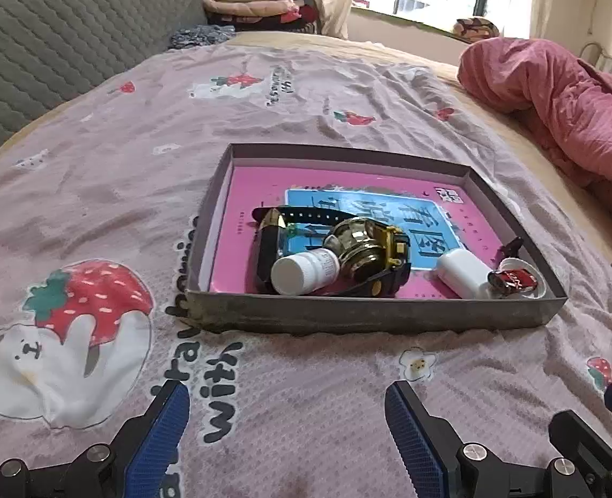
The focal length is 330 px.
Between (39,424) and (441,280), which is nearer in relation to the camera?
(39,424)

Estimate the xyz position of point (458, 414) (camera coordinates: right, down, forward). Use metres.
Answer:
(0.105, 0.107, 0.186)

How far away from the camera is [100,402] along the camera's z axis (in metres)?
0.156

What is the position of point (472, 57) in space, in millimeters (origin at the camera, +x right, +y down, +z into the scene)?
(564, -670, 887)

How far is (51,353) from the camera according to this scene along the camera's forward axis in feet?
0.563

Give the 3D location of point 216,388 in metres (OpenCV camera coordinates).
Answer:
(-0.053, 0.081, 0.178)

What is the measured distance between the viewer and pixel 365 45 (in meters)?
1.466

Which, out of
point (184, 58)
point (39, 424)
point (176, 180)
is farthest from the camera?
point (184, 58)

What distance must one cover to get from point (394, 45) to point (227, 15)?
5.321ft

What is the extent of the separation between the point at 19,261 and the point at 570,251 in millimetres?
624

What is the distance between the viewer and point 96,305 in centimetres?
20.3

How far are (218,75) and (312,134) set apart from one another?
0.365 m

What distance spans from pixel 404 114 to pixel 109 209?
0.544 meters

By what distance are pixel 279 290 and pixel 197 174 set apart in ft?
0.678

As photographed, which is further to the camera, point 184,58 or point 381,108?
point 184,58

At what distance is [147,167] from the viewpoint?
0.350 m

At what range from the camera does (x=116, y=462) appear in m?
0.059

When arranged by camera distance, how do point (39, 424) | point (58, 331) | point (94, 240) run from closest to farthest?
point (39, 424)
point (58, 331)
point (94, 240)

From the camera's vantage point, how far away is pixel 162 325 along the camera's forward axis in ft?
0.659

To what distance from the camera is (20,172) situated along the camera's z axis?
33.1cm

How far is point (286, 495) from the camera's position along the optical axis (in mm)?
138

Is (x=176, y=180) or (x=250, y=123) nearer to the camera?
(x=176, y=180)
